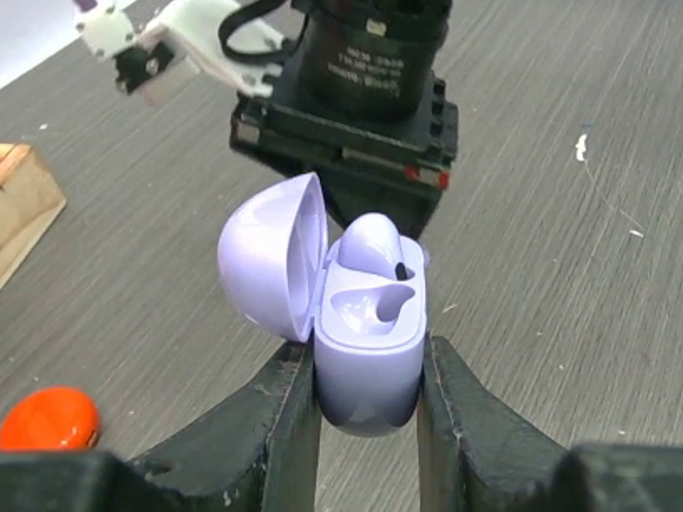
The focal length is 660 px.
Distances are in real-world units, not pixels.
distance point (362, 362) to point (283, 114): 185 mm
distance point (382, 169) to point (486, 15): 387 mm
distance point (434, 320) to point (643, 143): 210 mm
